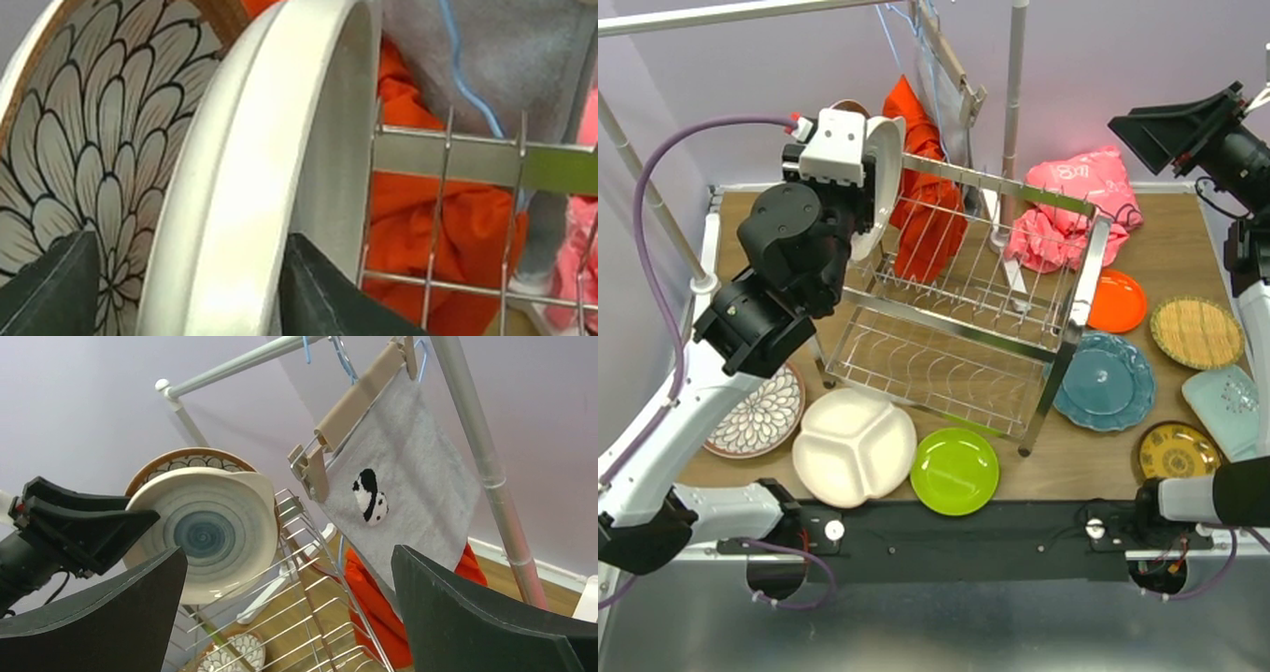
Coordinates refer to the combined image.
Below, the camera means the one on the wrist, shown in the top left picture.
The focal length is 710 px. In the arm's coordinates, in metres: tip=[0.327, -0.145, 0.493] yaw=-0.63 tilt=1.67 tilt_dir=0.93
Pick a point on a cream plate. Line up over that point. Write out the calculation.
Cream plate: pixel (255, 188)
Where the gripper would land: (186, 251)
Error right in the picture: about 0.017 m
Error up in the picture: about -0.008 m, after correcting for the viewing angle (in raw pixels, the point is above the landing spot)
Picture right, in the arm's axes = (cos(yaw), sin(yaw)) = (cos(-0.63), sin(-0.63)) = (0.808, -0.589)
Picture up, in the arm's axes = (-sin(yaw), cos(yaw)) = (0.589, 0.808)
Move = error right * picture right + error up * picture up = 0.017 * (0.808, -0.589) + (-0.008) * (0.589, 0.808) = (0.009, -0.016) m
Target = tip + move = (0.327, -0.145) + (0.009, -0.016) = (0.336, -0.161) m
Distance to move = sqrt(0.009^2 + (-0.016)^2) = 0.018 m
Lined up to begin with (within 0.02 m)? 0.018 < 0.02, so yes
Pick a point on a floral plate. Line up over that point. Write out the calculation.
Floral plate: pixel (83, 118)
Where the gripper would land: (186, 251)
Error right in the picture: about -0.034 m
Error up in the picture: about 0.065 m
Picture right, in the arm's axes = (cos(yaw), sin(yaw)) = (cos(-0.63), sin(-0.63)) = (0.808, -0.589)
Picture up, in the arm's axes = (-sin(yaw), cos(yaw)) = (0.589, 0.808)
Move = error right * picture right + error up * picture up = -0.034 * (0.808, -0.589) + 0.065 * (0.589, 0.808) = (0.011, 0.073) m
Target = tip + move = (0.327, -0.145) + (0.011, 0.073) = (0.338, -0.072) m
Distance to move = sqrt(0.011^2 + 0.073^2) = 0.074 m
Lined up to begin with (within 0.02 m)? 0.074 >= 0.02, so no
